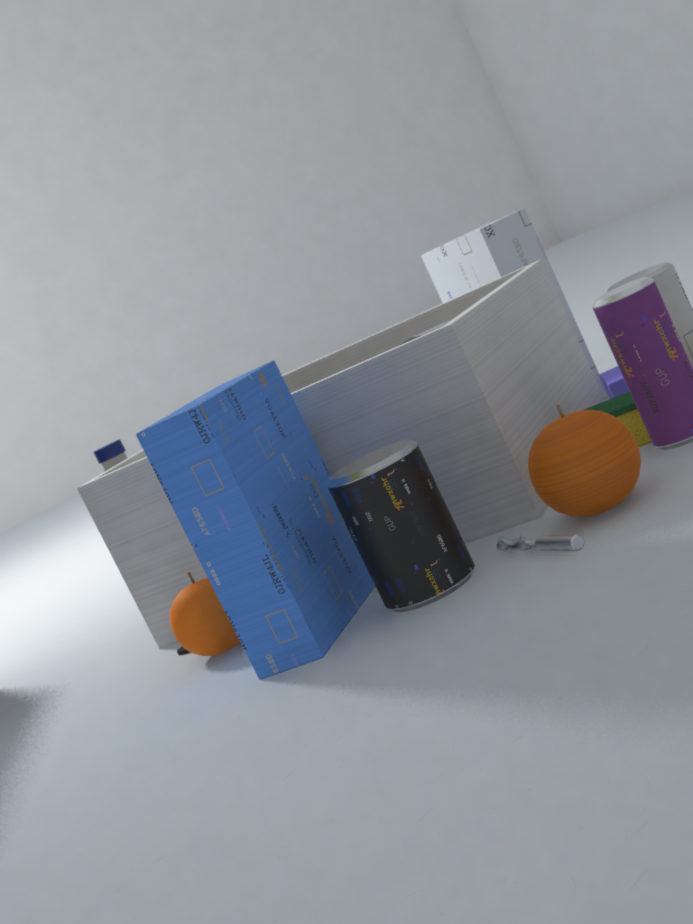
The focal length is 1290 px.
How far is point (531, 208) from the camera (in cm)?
460.3
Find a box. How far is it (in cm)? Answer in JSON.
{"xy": [261, 518], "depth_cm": 92.2}
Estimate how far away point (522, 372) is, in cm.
110.4
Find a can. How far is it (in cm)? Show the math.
Position in the image: (650, 359)
Endpoints: (619, 286), (688, 442)
Apparent size = √((688 − 619)² + (442 − 286)²) = 171 px
Real size ≈ 13.6 cm
Depth = focal length × real size / apparent size = 1290 × 13.6 / 171 = 102.6 cm
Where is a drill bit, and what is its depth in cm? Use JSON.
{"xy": [543, 542], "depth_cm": 91.9}
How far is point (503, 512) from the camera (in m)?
1.035
